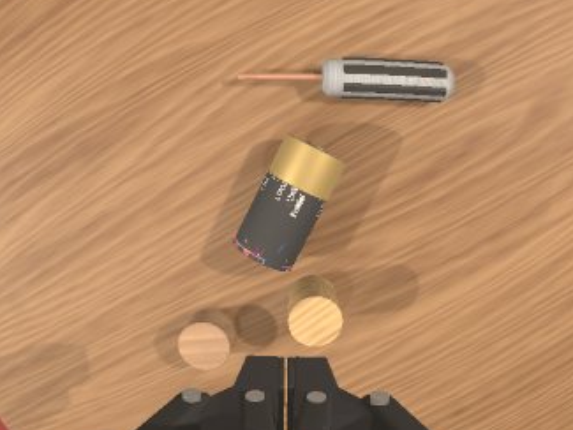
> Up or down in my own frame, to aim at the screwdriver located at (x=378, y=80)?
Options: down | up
up
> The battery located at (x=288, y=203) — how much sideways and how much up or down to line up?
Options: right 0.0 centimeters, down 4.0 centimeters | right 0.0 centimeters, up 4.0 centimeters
right 0.0 centimeters, up 4.0 centimeters
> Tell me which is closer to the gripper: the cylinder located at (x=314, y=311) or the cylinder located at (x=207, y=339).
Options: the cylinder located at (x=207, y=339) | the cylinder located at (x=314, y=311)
the cylinder located at (x=314, y=311)
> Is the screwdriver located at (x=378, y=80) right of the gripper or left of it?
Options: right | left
right
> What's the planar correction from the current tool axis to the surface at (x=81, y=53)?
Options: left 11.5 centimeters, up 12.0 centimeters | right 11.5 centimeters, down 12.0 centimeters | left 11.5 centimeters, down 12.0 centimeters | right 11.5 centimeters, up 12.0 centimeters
left 11.5 centimeters, up 12.0 centimeters
